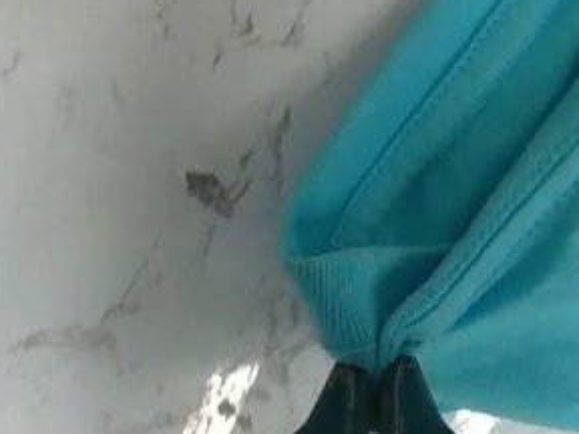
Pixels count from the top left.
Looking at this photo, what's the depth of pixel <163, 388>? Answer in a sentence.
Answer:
The estimated depth of pixel <163, 388> from the camera is 15.7 cm.
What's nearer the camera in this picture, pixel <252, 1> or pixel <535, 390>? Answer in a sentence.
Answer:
Out of pixel <252, 1> and pixel <535, 390>, closest to the camera is pixel <252, 1>.
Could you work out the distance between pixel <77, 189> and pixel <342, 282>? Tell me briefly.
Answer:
Straight-line distance, pixel <77, 189> to pixel <342, 282>: 5.1 cm.
